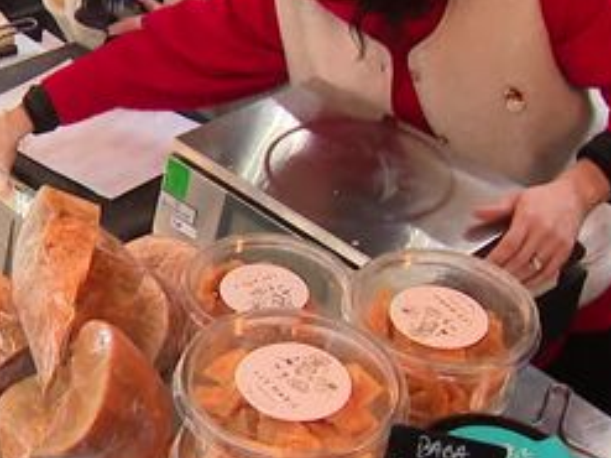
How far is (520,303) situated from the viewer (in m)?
0.97

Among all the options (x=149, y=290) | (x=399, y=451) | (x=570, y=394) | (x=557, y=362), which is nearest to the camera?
(x=399, y=451)

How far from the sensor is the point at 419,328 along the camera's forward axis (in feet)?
3.01

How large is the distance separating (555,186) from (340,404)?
845mm

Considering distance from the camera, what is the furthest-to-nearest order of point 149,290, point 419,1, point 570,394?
point 419,1, point 570,394, point 149,290

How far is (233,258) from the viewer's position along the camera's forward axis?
3.34ft

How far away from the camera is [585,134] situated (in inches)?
75.6

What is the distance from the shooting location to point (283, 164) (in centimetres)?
159

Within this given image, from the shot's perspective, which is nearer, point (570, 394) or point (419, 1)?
point (570, 394)

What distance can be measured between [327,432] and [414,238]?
2.24ft

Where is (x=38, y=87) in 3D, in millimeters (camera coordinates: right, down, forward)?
(-462, -243, 1953)

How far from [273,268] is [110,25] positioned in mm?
1557

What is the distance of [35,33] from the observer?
2794 mm

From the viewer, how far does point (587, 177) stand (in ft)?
5.44

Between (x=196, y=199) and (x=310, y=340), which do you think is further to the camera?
(x=196, y=199)

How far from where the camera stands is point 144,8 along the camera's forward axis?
2452mm

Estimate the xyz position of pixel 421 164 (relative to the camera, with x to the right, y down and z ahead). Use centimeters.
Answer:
(17, -9, 164)

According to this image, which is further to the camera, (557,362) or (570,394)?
(557,362)

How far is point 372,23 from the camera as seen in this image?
6.02 ft

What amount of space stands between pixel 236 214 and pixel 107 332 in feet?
1.86

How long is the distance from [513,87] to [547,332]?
1.32ft

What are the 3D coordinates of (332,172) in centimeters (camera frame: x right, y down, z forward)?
(4, -8, 159)

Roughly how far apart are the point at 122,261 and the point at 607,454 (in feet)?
2.27
